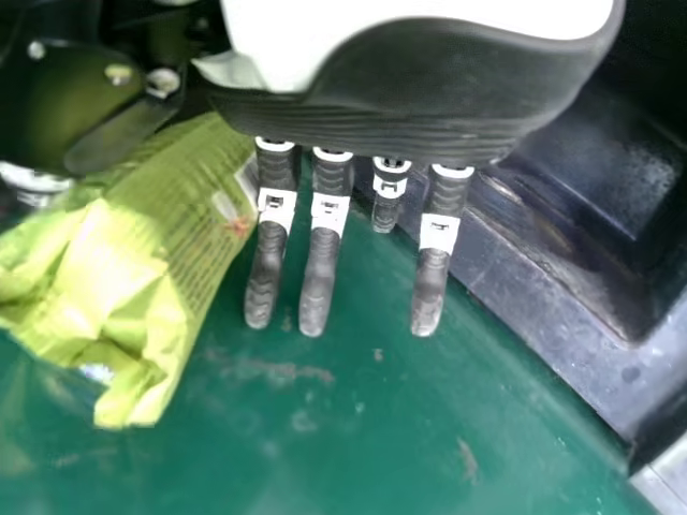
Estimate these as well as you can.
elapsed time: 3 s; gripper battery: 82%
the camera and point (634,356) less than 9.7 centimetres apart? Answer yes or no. No.
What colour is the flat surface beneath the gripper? The surface is dark green with some scuffs and marks.
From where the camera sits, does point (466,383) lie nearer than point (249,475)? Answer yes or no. No.
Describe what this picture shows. A black and white robotic hand with dark fingers hangs over a green surface, with a crinkled yellow-green packet on the left and a dark bin-like container on the right.
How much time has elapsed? The elapsed time is 3 seconds.
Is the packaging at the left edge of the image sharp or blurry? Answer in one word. Blurry
